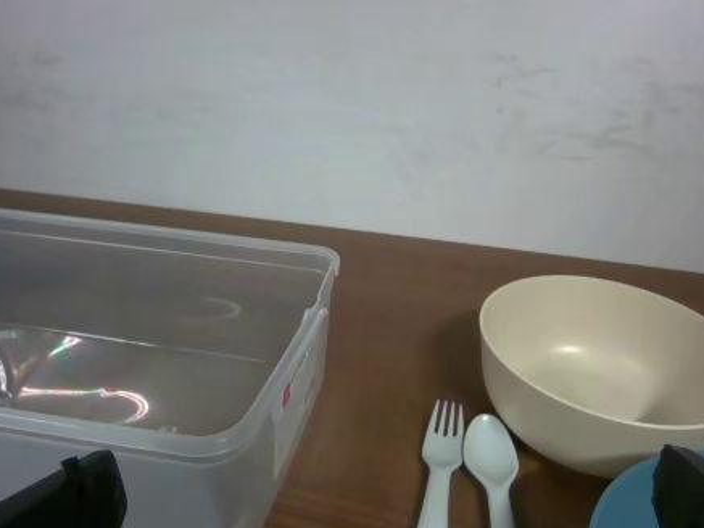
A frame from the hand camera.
Fingertips to the container at (74, 337), what's the distance, in mm?
402 mm
you're the gripper. is the fork at (442, 441) less than 500 mm from your fingertips? True or false?
true
